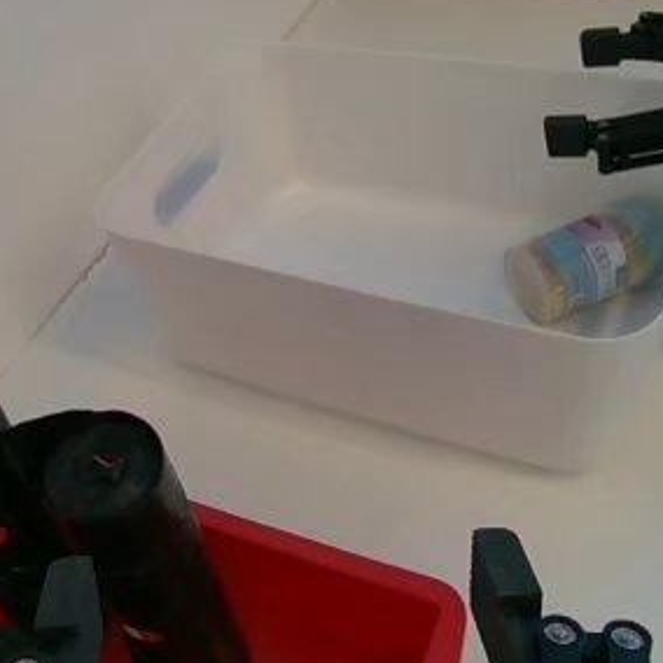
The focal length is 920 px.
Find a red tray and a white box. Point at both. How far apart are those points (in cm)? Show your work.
Red tray: at (353, 636), depth ≈ 39.3 cm
White box: at (318, 215), depth ≈ 64.2 cm
Offset across the image ≈ 19.5 cm
Depth offset = 64.2 − 39.3 = 24.9 cm
Straight-line distance = √(offset across the image² + depth offset²) = √(19.5² + 24.9²) = 31.6 cm
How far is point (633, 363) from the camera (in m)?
0.391
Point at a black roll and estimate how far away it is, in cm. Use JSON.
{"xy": [115, 496], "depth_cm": 30.7}
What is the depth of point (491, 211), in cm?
59.4
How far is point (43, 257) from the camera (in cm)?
60.6
